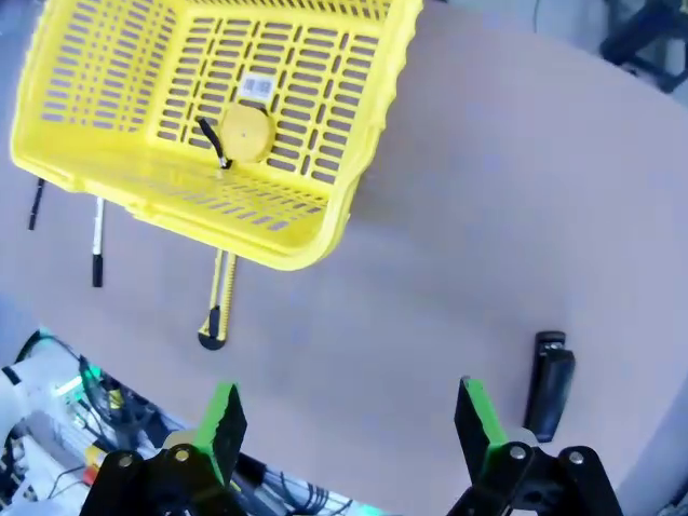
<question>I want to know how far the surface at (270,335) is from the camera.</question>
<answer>~440 millimetres</answer>
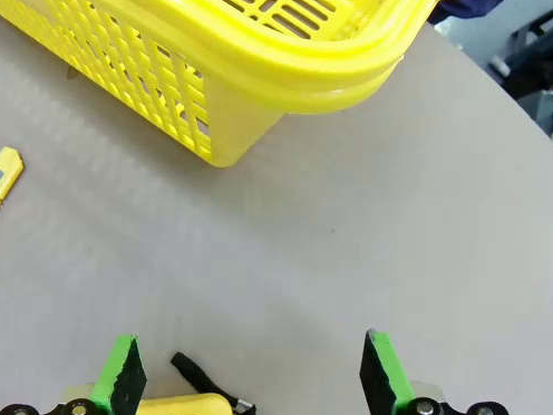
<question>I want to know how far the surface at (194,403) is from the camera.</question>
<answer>~212 millimetres</answer>
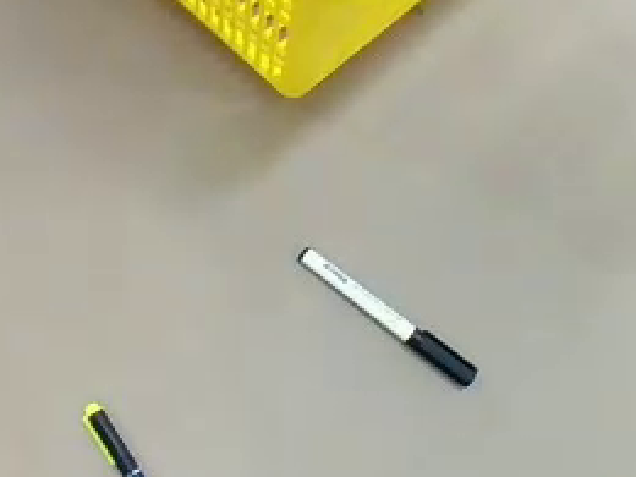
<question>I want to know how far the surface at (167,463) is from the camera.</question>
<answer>~508 millimetres</answer>
